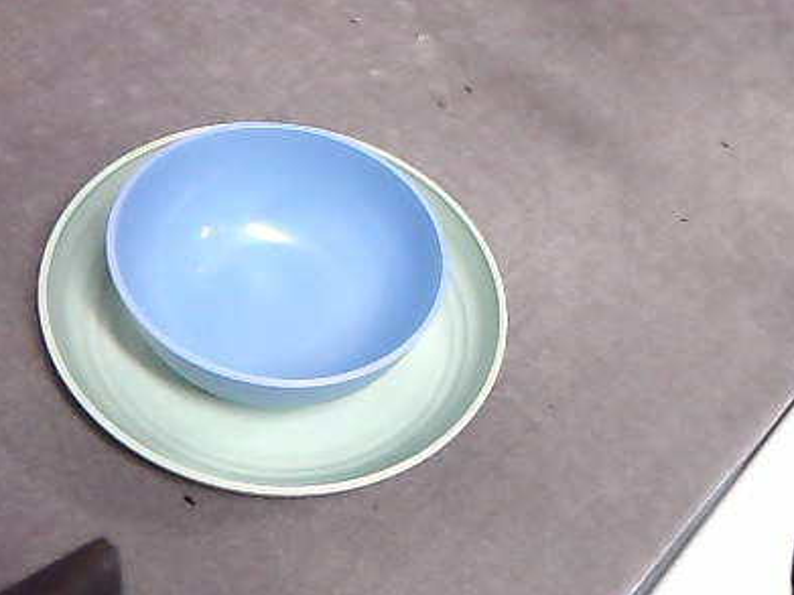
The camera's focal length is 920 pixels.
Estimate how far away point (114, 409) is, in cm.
37.9
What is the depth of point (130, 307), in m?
0.360
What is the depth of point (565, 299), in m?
0.474
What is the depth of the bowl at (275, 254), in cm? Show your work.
Actual size ≈ 13.4 cm
Edges: (176, 143), (376, 376)
Size in pixels = sqrt((376 - 176)^2 + (376 - 143)^2) = 307 px
Depth = focal length * actual size / size in pixels = 920 * 13.4 / 307 = 40.2 cm
